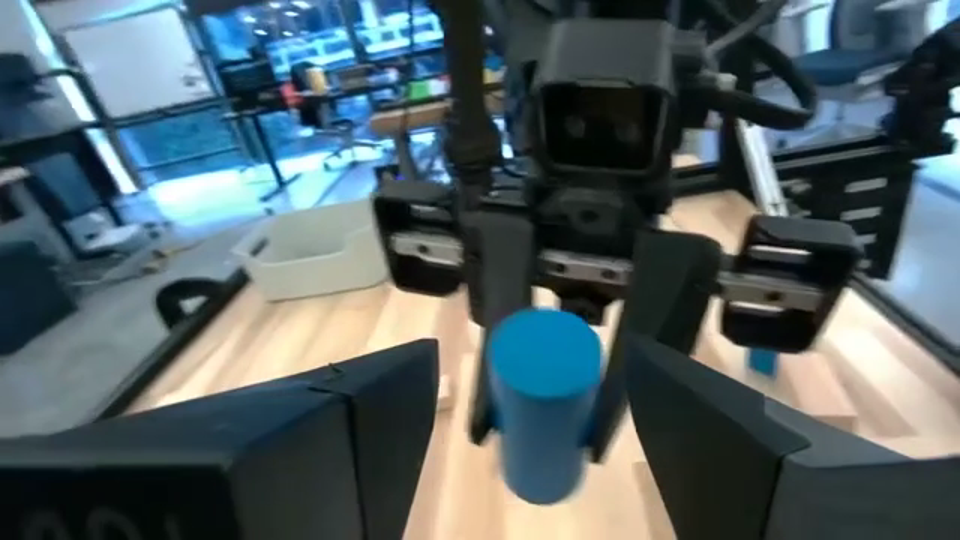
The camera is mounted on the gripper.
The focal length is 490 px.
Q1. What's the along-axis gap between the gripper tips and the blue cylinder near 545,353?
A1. About 1.3 centimeters

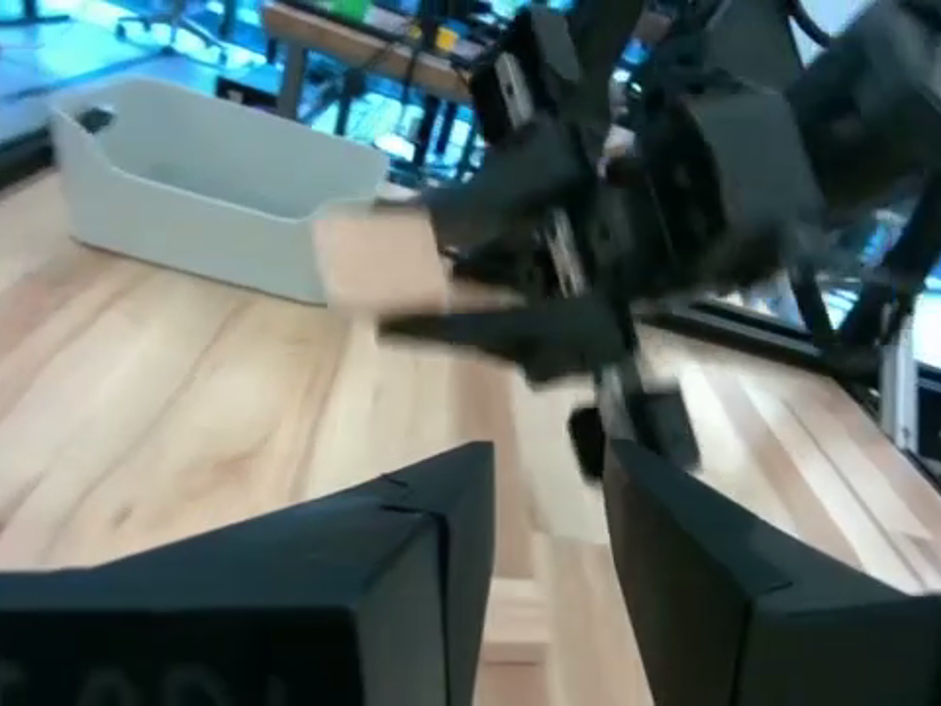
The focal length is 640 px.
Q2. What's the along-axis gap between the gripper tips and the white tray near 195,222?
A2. About 29.7 centimeters

